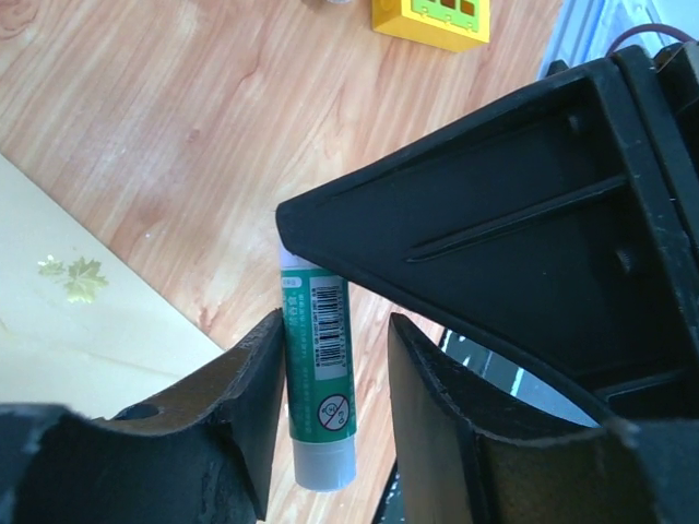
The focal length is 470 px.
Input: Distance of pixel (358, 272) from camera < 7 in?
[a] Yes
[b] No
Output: a
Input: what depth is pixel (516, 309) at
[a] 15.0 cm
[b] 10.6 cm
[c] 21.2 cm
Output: b
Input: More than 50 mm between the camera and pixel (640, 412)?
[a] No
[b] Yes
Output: b
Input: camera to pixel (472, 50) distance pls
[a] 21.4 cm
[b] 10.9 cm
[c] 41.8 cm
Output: c
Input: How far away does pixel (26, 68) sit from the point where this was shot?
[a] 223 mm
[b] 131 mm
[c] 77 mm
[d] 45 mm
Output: a
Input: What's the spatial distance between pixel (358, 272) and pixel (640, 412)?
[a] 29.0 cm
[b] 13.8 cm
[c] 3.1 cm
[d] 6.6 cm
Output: d
